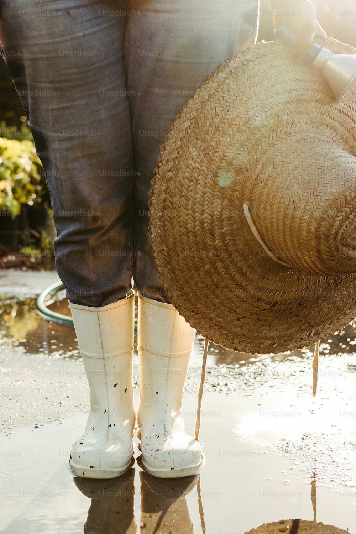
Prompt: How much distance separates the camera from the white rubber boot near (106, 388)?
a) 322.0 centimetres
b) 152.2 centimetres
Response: b

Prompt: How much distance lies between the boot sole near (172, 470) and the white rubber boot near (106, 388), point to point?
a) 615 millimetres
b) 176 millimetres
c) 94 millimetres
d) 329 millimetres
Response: b

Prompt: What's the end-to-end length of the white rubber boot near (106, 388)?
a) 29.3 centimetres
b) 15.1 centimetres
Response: a

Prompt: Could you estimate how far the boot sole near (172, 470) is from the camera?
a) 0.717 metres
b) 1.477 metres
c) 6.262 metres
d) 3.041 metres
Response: b

